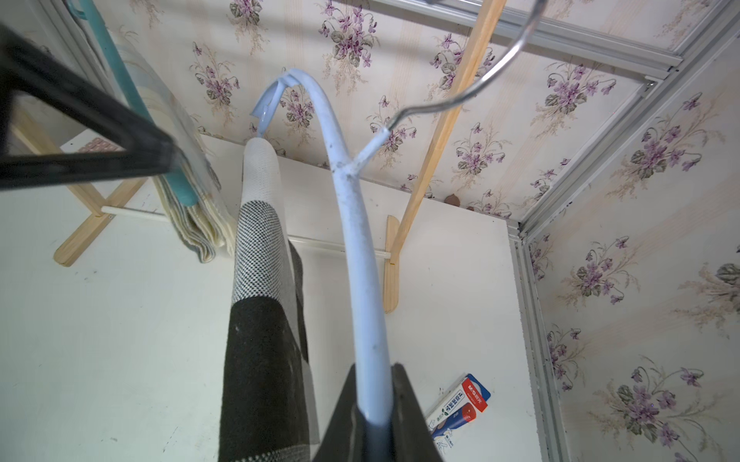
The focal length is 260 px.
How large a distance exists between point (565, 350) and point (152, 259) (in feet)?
2.74

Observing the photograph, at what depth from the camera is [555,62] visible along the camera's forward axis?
47.3 centimetres

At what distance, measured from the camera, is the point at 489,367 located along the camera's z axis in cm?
48.0

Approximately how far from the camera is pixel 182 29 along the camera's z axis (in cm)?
56.8

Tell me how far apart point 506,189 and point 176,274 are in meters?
0.76

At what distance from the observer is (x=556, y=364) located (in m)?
0.55

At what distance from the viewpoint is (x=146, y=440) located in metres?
0.34

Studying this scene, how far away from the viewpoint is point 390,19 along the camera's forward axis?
484 mm

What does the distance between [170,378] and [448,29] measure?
71.0 centimetres

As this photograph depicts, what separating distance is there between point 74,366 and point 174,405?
6.25 inches

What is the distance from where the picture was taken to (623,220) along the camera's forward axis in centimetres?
48.8

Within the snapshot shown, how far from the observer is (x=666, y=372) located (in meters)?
0.37

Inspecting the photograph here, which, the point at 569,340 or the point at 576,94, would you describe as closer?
the point at 576,94

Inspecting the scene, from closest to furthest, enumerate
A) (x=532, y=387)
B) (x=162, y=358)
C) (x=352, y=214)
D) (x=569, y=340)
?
(x=352, y=214) → (x=162, y=358) → (x=532, y=387) → (x=569, y=340)

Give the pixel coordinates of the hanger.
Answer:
(363, 259)

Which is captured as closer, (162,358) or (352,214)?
(352,214)

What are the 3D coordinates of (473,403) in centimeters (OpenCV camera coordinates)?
(16.7, 26.8, 42.8)

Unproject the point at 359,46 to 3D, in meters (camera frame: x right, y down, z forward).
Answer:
(-0.027, -0.347, 0.526)
